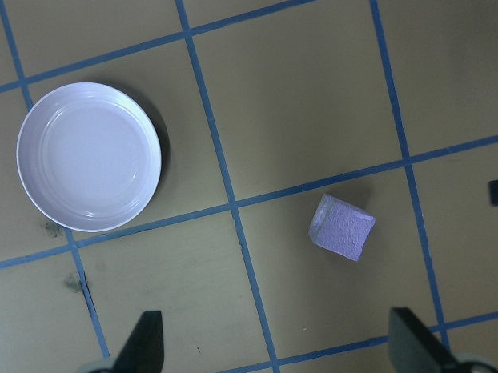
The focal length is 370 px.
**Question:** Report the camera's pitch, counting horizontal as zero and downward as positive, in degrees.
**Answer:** 83

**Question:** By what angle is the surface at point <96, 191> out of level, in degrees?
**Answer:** 1

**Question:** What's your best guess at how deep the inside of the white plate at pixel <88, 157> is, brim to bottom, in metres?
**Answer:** 0.022

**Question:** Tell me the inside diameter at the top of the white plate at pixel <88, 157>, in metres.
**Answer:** 0.187

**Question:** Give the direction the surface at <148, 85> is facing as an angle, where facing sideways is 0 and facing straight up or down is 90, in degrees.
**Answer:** 90

